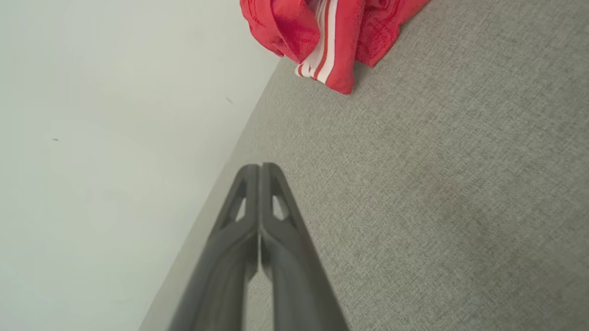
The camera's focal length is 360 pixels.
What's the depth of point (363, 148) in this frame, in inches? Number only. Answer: 9.5
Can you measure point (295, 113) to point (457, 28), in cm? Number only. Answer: 18.3
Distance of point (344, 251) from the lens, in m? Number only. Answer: 0.219
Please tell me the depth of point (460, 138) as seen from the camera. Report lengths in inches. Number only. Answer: 7.1
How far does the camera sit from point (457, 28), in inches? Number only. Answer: 8.1
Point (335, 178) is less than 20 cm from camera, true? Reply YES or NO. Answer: NO.
